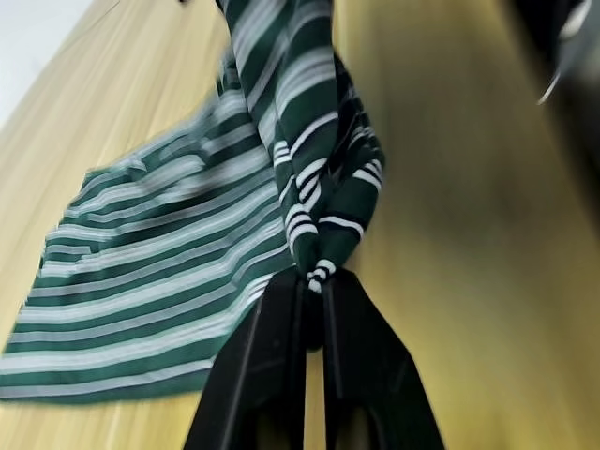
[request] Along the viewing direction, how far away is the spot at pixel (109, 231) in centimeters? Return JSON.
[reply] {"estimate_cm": 25.7}
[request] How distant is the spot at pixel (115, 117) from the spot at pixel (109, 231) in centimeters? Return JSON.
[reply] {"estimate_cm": 22.0}
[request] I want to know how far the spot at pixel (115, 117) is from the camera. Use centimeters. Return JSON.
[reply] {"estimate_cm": 38.6}
